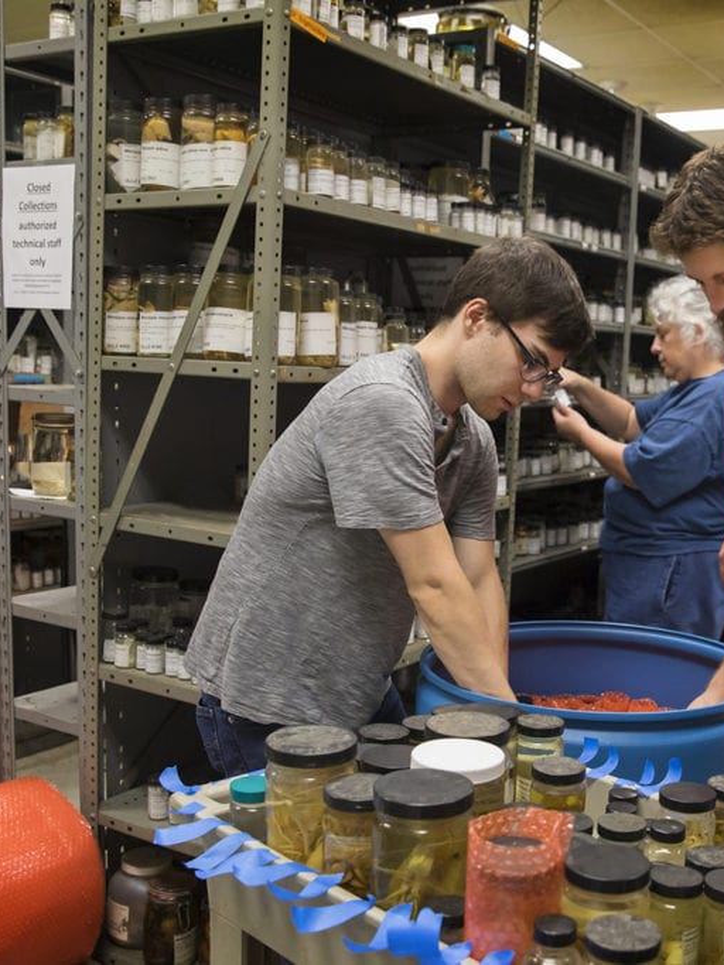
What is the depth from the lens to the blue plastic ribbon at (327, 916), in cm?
88.6
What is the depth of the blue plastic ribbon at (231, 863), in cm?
97.7
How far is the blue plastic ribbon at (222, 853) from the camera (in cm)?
100.1
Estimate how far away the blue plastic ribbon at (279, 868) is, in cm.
93.9
